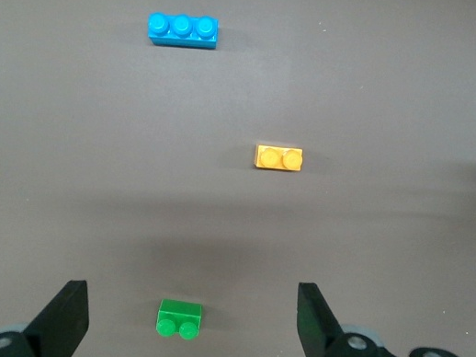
Prompt: To give the yellow block at (270, 156) more sideways clearance from the blue brick at (184, 31), which way should the yellow block at (270, 156) be slid in the image, right or left?
Response: right

Prompt: In this photo, which edge of the blue brick at (184, 31) faces toward the yellow block at (270, 156): left or right?
Response: right

Prompt: With a gradient filter shading the lower part of the frame, which of the yellow block at (270, 156) or the blue brick at (184, 31) receives heavier shading?
Response: the yellow block

